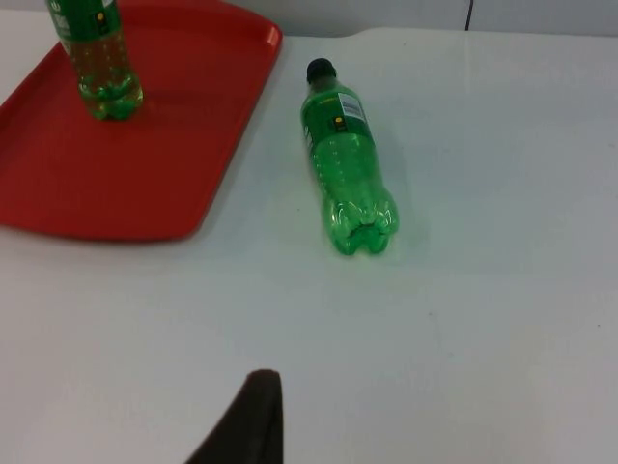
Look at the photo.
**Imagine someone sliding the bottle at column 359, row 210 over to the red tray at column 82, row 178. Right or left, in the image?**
Left

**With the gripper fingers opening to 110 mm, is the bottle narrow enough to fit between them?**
Yes

